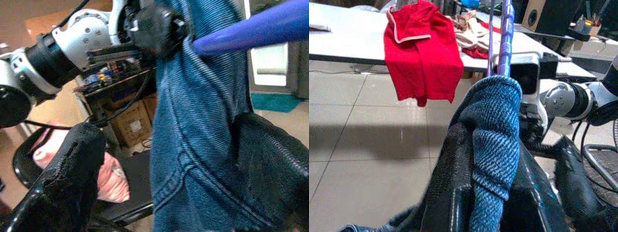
[request] does point column 430, row 84 sit closer to the lens than point column 489, row 85 does
(a) Yes (b) No
[reply] b
[request] I'd like to know which is nearer the camera: the denim at column 494, row 144 or point column 335, row 154.
(a) point column 335, row 154 (b) the denim at column 494, row 144
[reply] b
[request] Of point column 345, row 12 and point column 540, row 107, which has the smaller depth?
(a) point column 540, row 107 (b) point column 345, row 12
[reply] a
